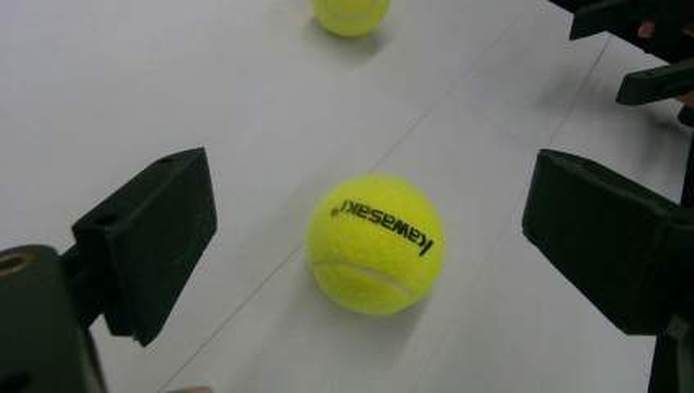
Question: What is the depth value of the tennis ball at (x=374, y=238)?
A: 227 mm
B: 92 mm
C: 144 mm
D: 58 mm
Answer: C: 144 mm

Question: Does a 40 mm opening suffice to grasp the tennis ball at (x=374, y=238) across its width?
A: Yes
B: No
Answer: B: No

